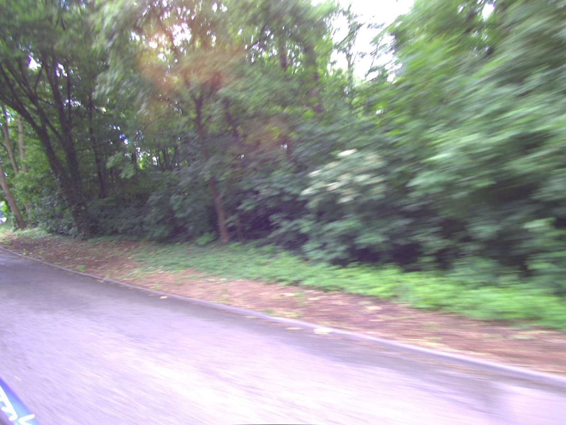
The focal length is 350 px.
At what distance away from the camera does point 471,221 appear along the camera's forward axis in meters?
6.09

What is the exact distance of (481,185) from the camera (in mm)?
5122

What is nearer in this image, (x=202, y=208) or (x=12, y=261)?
(x=202, y=208)

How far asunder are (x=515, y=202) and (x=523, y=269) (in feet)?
3.56

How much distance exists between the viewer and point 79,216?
14862 millimetres

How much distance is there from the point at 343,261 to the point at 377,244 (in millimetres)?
1040

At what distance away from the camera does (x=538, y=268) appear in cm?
519

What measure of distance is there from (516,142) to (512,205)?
0.96 metres

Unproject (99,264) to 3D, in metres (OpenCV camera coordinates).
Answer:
(-5.55, 1.52, 10.61)

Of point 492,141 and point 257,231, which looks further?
point 257,231

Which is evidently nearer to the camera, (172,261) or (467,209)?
(467,209)

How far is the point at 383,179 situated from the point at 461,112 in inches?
57.2

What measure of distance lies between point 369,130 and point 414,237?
2.59 meters

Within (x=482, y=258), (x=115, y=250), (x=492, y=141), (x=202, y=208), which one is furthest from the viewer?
(x=115, y=250)

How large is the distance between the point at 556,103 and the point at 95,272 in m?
10.7

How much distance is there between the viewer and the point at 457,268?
18.2ft

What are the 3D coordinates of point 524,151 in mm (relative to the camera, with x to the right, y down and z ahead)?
(3106, -767, 4593)

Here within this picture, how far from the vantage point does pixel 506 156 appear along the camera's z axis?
4.64 m

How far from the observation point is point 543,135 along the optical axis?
4.64 meters

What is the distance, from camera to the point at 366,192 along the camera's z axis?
246 inches

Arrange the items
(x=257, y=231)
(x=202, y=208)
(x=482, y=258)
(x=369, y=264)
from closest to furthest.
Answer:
(x=482, y=258) → (x=369, y=264) → (x=202, y=208) → (x=257, y=231)

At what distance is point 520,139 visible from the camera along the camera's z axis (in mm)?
4493

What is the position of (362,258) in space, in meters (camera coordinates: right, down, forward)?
(1.59, 0.89, 7.15)
